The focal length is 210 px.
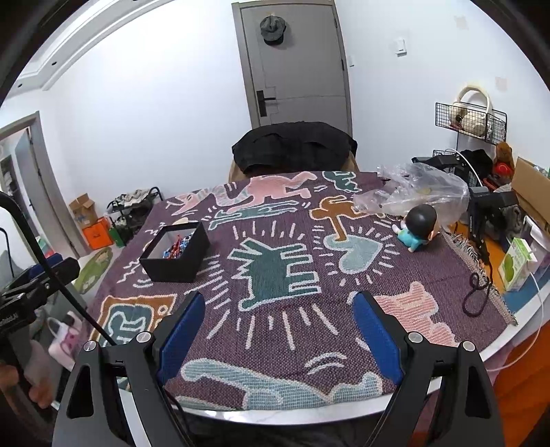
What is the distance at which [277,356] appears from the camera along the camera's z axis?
22.8cm

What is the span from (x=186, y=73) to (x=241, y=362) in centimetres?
195.6

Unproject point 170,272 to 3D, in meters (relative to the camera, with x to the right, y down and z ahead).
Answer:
(-0.192, 0.063, 0.340)

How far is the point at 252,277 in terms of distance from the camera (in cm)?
34.5

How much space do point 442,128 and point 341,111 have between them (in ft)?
3.72

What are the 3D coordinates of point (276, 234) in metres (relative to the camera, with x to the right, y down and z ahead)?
(-0.004, -0.005, 0.438)

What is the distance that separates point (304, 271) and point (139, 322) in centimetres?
29.8

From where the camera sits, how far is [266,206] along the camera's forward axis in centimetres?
54.3

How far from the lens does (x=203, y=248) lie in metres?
0.41

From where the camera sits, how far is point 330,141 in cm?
73.5

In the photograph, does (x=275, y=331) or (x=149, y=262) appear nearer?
(x=275, y=331)

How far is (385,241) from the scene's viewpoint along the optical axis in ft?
1.21

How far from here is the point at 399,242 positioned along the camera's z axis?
1.181ft

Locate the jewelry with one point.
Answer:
(178, 248)

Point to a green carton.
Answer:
(517, 265)

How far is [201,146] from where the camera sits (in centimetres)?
164.6

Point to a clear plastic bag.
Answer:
(418, 195)

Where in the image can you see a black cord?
(476, 292)

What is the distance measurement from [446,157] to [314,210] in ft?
1.25

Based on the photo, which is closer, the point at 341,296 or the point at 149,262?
the point at 341,296

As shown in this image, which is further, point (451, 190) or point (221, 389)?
point (451, 190)
